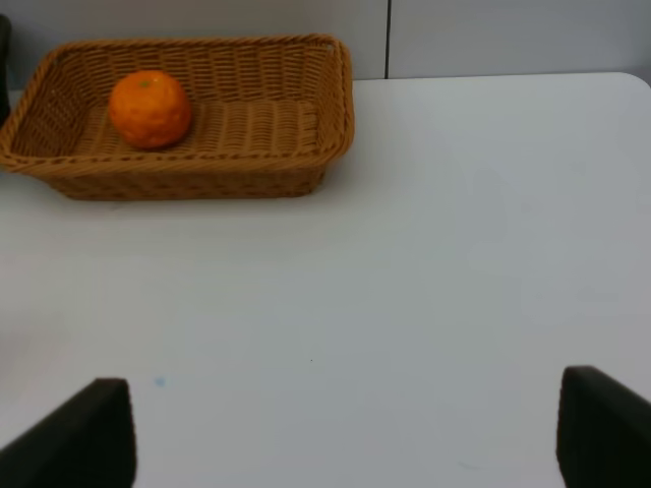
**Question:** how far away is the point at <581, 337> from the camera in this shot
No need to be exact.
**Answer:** 0.44 meters

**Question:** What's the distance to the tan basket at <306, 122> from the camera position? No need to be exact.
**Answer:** 0.62 meters

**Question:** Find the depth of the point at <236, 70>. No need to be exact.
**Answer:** 0.62 meters

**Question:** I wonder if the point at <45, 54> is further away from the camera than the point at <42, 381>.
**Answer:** yes

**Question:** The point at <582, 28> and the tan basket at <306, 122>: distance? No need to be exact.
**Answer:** 0.30 meters

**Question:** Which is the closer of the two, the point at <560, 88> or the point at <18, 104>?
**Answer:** the point at <18, 104>

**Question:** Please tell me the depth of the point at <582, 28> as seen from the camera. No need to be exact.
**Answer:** 0.64 meters

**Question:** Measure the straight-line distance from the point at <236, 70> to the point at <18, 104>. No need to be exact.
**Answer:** 0.20 meters

